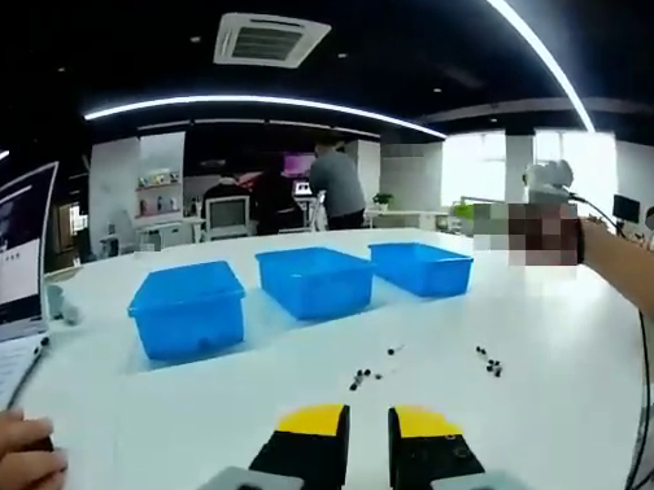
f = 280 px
Q: distance between the white table near (549, 375) and the surface at (548, 88), in m? Round it. 3.98
depth of the surface at (360, 113)
Measure in m. Round it. 4.14
the surface at (548, 88) vs the resistors near (367, 372), which is further away surface at (548, 88)
Along the viewing direction, how far away is the white table near (549, 375), in m? Round it. 0.16
please estimate depth for the surface at (302, 78)
Measure in m. Round it. 3.05
Which one is deeper in the image, the surface at (369, 358) or the surface at (226, 272)? surface at (226, 272)
I want to know how far the surface at (527, 437) is from the camera. Measure in m. Round it. 0.10
How long would a straight line from the surface at (527, 437) to the surface at (302, 78) be, in m? Round it. 3.76
